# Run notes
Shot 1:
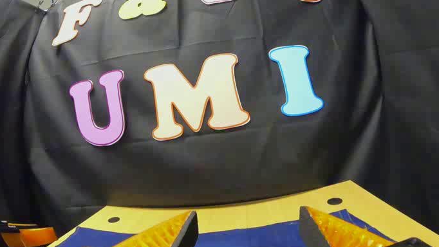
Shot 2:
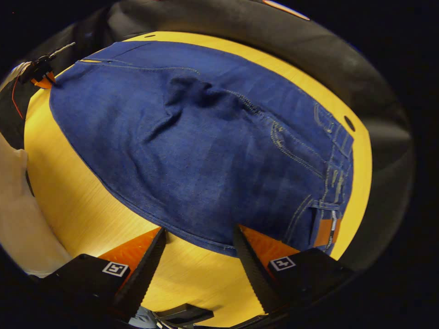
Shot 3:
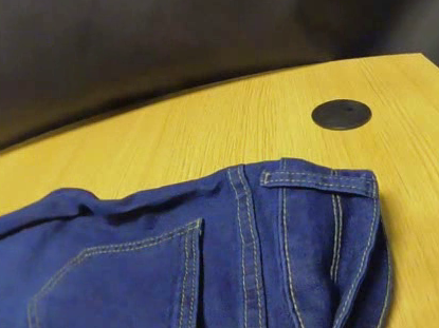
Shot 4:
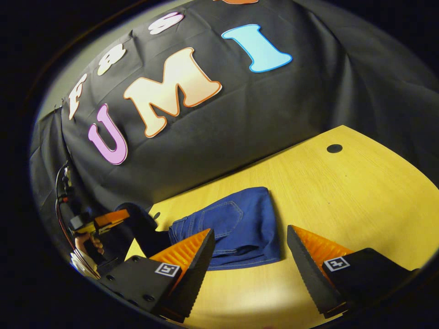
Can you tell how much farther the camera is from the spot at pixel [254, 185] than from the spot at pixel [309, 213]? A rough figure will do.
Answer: That's about 23 cm.
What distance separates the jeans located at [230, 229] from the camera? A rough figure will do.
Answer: 31 cm or so.
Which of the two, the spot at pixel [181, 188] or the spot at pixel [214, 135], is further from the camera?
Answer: I think the spot at pixel [181, 188].
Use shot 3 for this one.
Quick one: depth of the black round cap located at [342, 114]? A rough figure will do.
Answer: I'd say 31 cm.
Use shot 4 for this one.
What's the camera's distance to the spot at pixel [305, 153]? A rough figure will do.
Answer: It's roughly 48 cm from the lens.
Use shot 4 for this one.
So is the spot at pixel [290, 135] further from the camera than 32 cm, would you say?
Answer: yes
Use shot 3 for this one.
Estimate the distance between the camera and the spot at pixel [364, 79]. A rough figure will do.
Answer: Close to 36 cm.
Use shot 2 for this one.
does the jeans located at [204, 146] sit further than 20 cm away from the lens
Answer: no
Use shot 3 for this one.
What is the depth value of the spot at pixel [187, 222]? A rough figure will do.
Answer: I'd say 22 cm.
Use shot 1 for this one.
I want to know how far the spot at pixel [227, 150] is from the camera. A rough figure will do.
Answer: The camera is 83 cm from the spot at pixel [227, 150].
